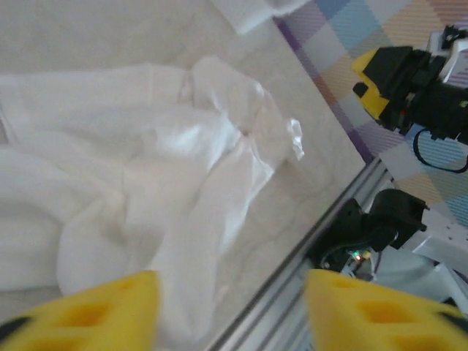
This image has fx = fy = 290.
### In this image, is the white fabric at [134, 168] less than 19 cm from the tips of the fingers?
No.

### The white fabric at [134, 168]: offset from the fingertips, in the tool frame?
Left: 12.3 cm, down: 8.0 cm, forward: 26.7 cm.

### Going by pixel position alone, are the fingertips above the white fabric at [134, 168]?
No.

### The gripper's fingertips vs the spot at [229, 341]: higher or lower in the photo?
Higher.

